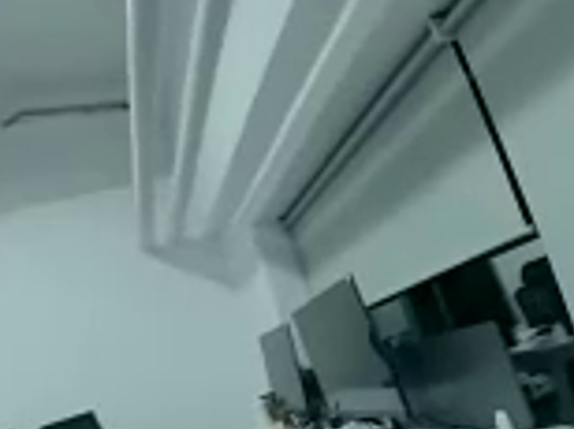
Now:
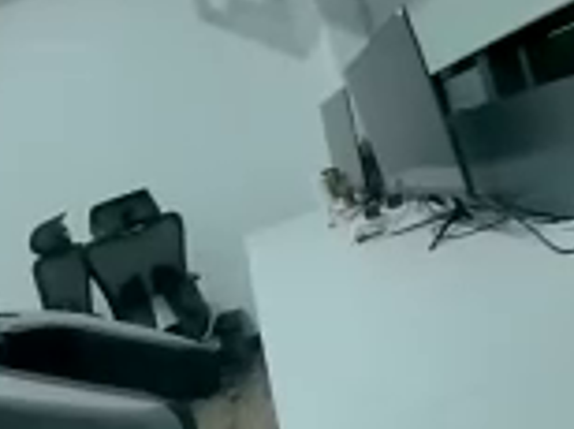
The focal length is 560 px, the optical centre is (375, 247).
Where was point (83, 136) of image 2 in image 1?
[27, 354]
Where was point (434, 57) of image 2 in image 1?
[368, 300]
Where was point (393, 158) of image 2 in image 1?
[331, 383]
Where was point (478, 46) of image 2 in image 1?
[400, 288]
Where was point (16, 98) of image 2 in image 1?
out of view
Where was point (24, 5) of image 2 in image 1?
out of view
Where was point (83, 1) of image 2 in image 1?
[35, 228]
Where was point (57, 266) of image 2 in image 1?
out of view
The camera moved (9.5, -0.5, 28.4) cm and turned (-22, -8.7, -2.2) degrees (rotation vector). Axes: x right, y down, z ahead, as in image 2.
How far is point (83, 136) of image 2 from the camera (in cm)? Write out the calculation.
In image 1: (27, 354)
Lens distortion: too large to triangulate
Estimated depth ≈ 299.7 cm
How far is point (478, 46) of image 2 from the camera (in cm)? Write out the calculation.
In image 1: (400, 288)
Lens distortion: too large to triangulate
Estimated depth ≈ 167.7 cm
